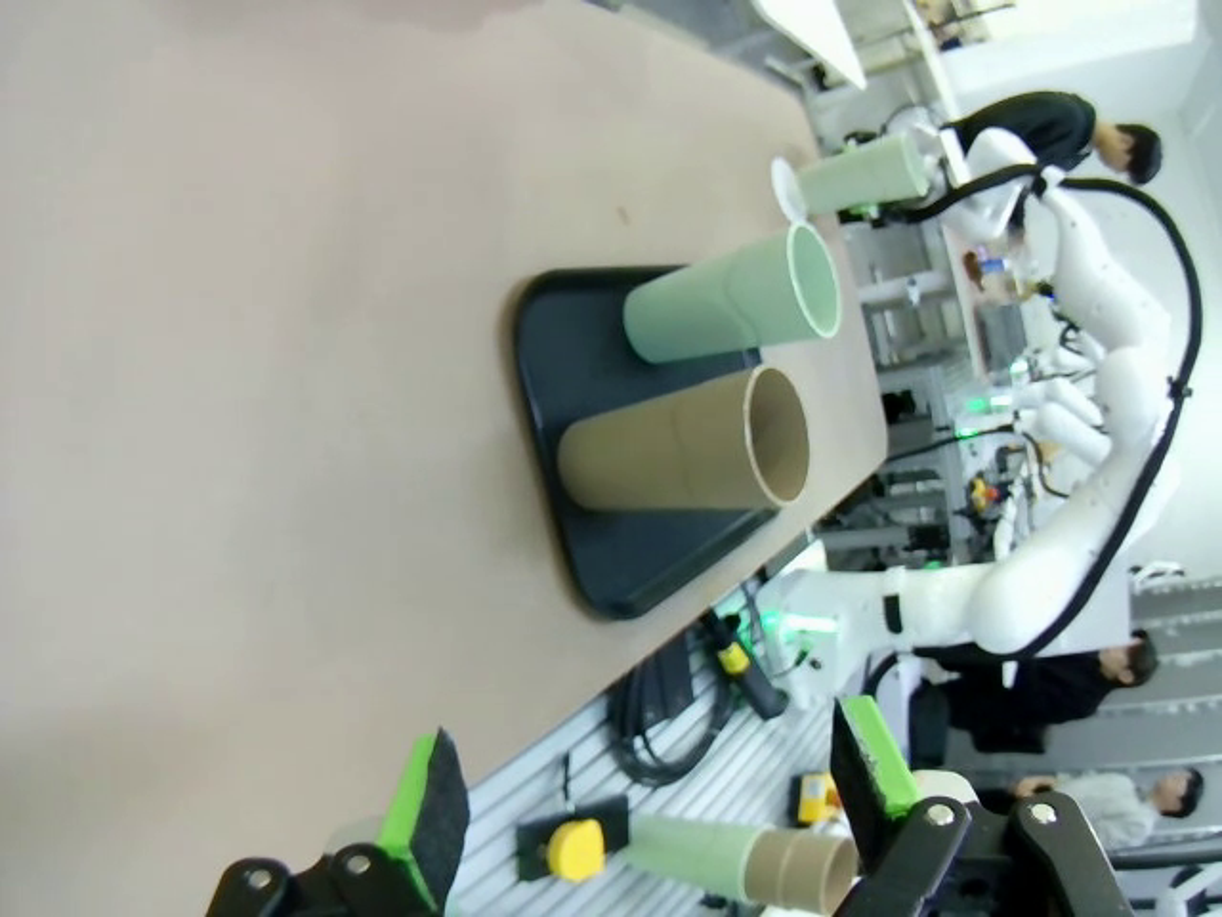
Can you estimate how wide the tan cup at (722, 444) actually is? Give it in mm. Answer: 72 mm
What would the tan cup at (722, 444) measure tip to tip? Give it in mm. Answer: 169 mm
